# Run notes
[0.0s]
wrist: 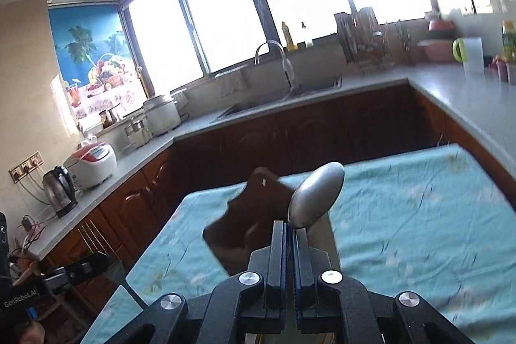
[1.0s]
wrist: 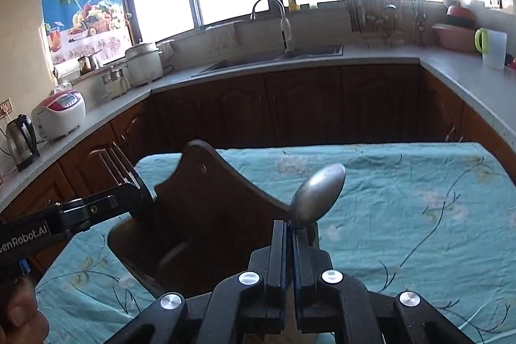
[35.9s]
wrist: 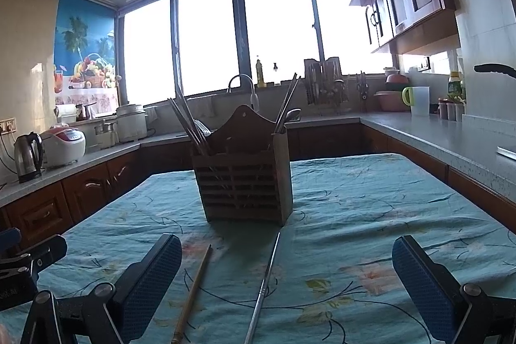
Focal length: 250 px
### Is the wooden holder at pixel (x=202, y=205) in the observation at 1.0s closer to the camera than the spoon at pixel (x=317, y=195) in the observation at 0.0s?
nope

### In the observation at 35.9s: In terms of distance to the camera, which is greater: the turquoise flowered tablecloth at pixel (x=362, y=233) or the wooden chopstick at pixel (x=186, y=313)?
the turquoise flowered tablecloth

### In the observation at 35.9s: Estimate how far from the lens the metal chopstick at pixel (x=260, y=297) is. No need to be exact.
226 mm

